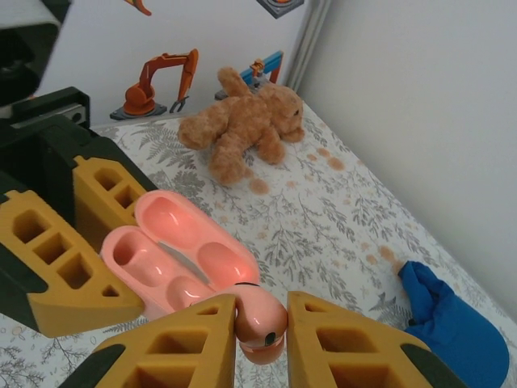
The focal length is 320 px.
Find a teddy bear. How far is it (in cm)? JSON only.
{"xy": [261, 119], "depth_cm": 63.0}
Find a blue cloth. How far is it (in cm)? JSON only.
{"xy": [460, 335], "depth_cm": 44.4}
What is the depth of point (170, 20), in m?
0.596
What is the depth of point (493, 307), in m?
0.543
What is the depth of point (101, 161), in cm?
14.4
